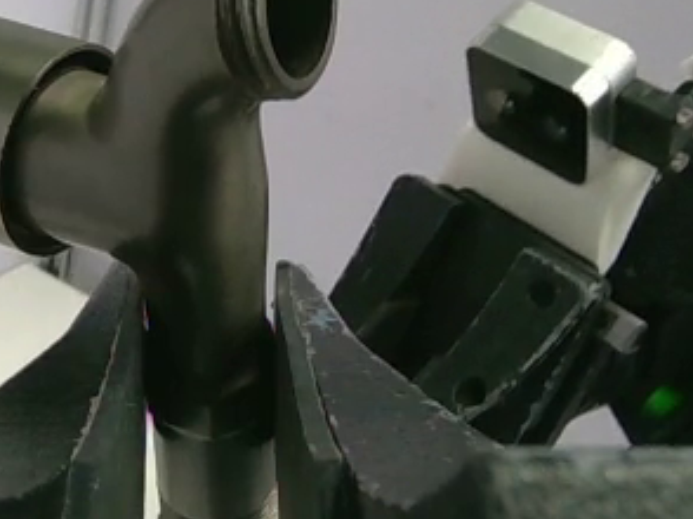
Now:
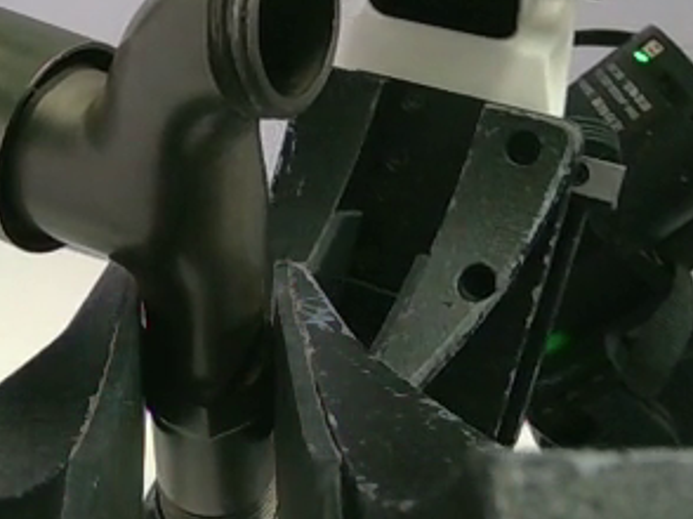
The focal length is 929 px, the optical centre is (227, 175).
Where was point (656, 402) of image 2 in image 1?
hidden
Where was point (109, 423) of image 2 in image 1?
on the gripper
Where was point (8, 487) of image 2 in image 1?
on the gripper
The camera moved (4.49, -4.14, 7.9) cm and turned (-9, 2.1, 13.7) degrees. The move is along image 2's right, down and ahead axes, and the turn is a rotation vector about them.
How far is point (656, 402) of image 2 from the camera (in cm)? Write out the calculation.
Match in image 1: hidden, so can't triangulate
Depth ≈ 30.3 cm
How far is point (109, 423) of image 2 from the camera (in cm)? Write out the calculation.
Match in image 1: it moves with the camera, so can't triangulate
Depth ≈ 9.7 cm
